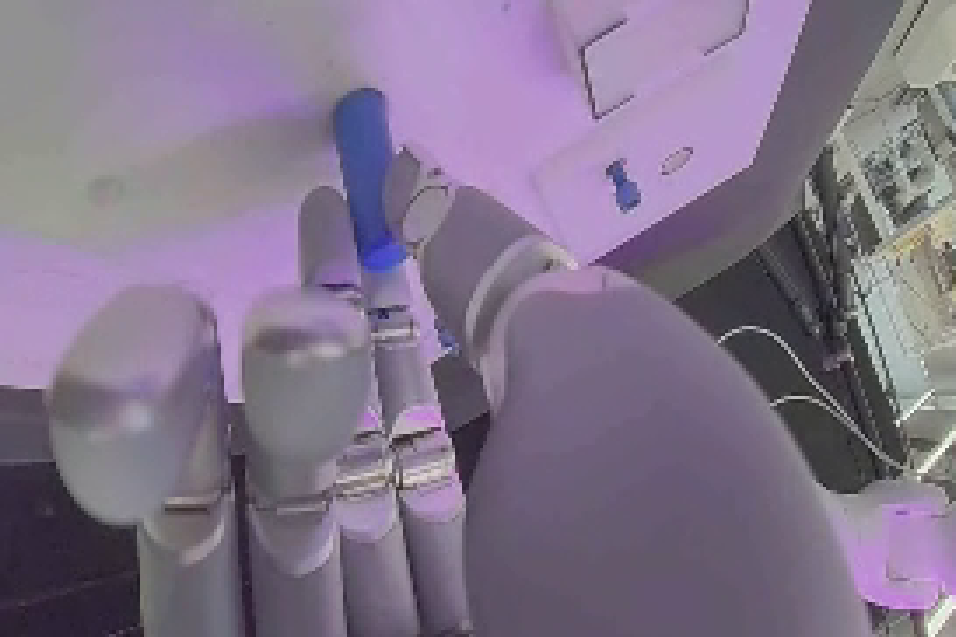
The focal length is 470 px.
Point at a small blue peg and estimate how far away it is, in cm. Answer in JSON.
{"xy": [362, 169], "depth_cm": 12.8}
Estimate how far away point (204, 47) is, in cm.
9.8
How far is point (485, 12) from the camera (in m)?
0.131
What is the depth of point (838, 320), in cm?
65.4
